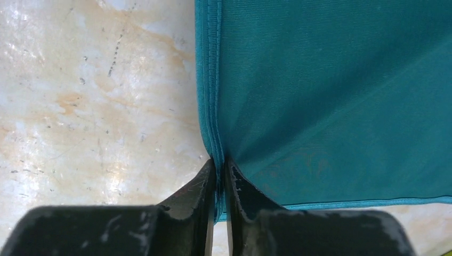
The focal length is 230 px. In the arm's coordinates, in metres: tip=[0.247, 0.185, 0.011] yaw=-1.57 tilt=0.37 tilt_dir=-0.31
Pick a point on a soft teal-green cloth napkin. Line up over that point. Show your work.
Soft teal-green cloth napkin: pixel (330, 96)
Spot straight below the gripper: (219, 160)
Error right in the image ≈ 0.064 m
Error up in the image ≈ 0.044 m
Image right, in the arm's axes = (cos(yaw), sin(yaw)) = (cos(-1.57), sin(-1.57)) = (0.001, -1.000)
Image up, in the arm's axes = (-sin(yaw), cos(yaw)) = (1.000, 0.001)
Move = error right × image right + error up × image up = 0.064 × (0.001, -1.000) + 0.044 × (1.000, 0.001) = (0.044, -0.064) m
Target = tip + move = (0.247, 0.185) + (0.044, -0.064) = (0.291, 0.121) m
Distance to move = √(0.044² + (-0.064)²) = 0.078 m
Lined up to begin with (within 0.02 m)? 0.078 ≥ 0.02, so no
